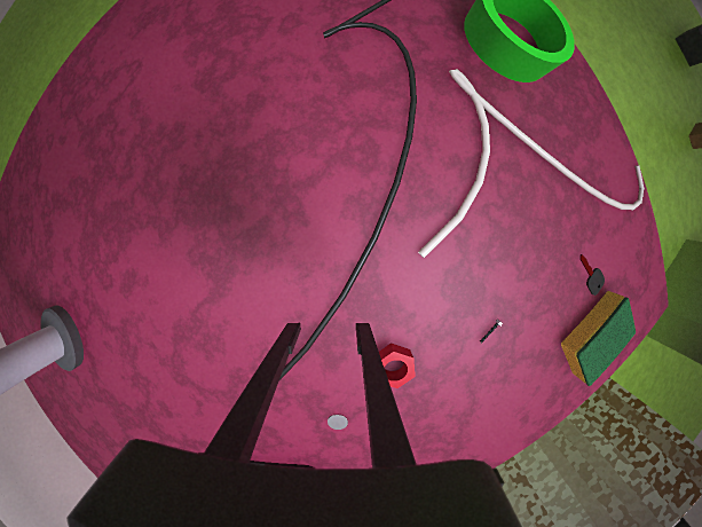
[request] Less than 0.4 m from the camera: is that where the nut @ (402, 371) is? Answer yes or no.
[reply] Yes.
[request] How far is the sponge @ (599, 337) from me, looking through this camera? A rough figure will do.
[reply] 0.20 m.
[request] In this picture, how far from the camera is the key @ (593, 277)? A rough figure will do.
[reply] 0.23 m.
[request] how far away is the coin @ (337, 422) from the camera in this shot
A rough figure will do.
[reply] 0.25 m.
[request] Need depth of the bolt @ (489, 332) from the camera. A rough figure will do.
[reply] 0.23 m.
